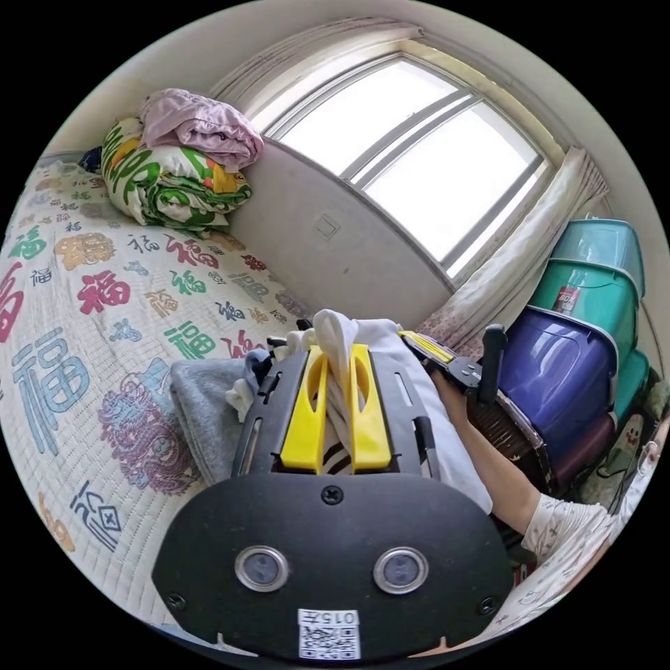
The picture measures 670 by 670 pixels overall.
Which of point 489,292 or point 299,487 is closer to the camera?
point 299,487

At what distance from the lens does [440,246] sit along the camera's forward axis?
100.5cm

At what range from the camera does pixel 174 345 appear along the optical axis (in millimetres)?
299

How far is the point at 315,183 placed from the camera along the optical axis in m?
0.754

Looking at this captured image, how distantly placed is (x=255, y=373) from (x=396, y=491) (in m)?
0.190

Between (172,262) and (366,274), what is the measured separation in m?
0.780

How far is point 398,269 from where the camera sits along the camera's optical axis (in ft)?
2.816

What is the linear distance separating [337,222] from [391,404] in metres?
0.940

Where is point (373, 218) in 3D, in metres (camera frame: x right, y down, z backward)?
(0.163, -0.569, -0.790)

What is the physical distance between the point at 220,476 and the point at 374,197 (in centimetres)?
129.3

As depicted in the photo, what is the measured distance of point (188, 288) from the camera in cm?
43.5

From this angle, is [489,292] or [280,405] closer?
[280,405]

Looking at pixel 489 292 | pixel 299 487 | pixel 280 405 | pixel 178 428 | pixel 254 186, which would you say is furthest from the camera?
pixel 254 186

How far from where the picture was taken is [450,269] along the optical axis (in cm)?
104.2

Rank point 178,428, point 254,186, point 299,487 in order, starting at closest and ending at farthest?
point 299,487
point 178,428
point 254,186

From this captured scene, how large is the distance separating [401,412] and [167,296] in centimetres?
53.5

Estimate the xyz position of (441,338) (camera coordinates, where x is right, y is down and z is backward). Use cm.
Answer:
(43.3, -1.3, -75.8)

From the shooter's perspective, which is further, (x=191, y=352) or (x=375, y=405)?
(x=191, y=352)

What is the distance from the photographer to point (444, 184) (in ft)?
2.729

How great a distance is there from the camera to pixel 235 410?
0.223 metres

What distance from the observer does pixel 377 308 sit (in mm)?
931

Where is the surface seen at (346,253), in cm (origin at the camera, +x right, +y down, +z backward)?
(3.9, -41.2, -86.4)

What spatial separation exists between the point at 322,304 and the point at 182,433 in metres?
0.831
